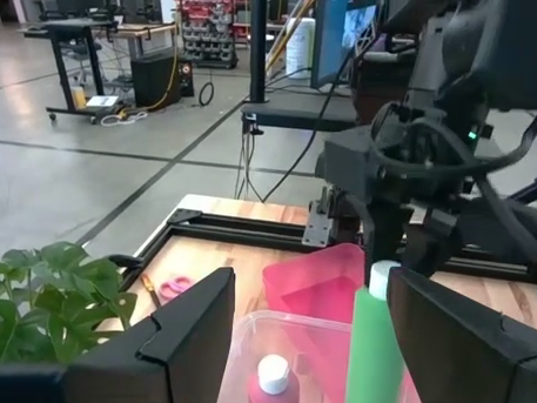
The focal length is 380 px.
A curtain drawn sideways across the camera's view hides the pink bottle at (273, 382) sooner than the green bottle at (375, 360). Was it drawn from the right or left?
left
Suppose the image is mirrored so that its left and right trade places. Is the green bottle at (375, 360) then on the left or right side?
left
